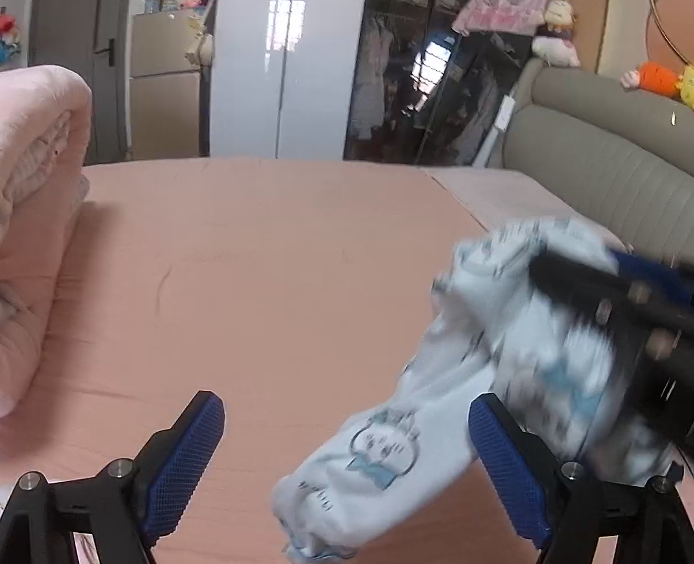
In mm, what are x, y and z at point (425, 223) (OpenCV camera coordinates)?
(202, -153, 894)

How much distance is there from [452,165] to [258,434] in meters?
2.17

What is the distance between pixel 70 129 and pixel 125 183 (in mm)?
416

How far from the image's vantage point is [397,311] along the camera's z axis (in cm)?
58.1

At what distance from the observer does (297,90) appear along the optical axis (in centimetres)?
168.3

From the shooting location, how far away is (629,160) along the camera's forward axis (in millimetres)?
796

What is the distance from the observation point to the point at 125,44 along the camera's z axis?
1559 mm

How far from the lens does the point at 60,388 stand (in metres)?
0.34

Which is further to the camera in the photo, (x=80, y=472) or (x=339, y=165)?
(x=339, y=165)

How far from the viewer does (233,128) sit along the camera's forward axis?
5.688ft

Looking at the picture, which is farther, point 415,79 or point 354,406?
point 415,79

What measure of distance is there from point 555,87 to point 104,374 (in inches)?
64.17

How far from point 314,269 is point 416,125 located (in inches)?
65.98

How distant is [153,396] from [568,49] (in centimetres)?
172.5

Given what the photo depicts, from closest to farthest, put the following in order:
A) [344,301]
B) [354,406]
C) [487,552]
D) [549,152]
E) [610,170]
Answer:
[487,552]
[354,406]
[344,301]
[610,170]
[549,152]

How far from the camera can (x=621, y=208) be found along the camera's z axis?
821 mm

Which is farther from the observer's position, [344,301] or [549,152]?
[549,152]

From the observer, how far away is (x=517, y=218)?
36.03 inches

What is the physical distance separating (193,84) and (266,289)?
1613mm

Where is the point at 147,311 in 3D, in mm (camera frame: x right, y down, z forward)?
(-314, 43, 496)

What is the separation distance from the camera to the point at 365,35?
1593 millimetres

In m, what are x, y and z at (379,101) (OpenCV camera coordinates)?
(0.185, -1.031, 1.837)

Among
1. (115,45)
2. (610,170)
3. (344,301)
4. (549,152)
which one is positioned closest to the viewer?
(344,301)
